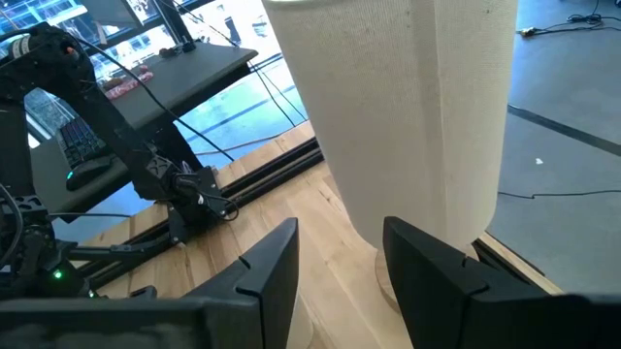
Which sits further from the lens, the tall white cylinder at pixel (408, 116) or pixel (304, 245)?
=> pixel (304, 245)
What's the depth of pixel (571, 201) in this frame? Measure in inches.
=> 54.5
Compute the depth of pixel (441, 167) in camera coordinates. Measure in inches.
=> 8.4
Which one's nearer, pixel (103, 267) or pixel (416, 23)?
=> pixel (416, 23)
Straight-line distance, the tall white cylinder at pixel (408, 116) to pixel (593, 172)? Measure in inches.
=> 70.1
